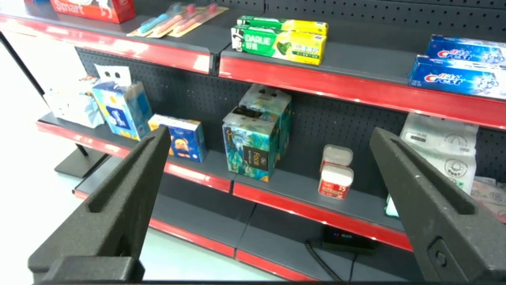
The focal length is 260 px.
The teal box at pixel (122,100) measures 15.0 centimeters across.
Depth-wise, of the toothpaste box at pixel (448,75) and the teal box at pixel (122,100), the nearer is the toothpaste box.
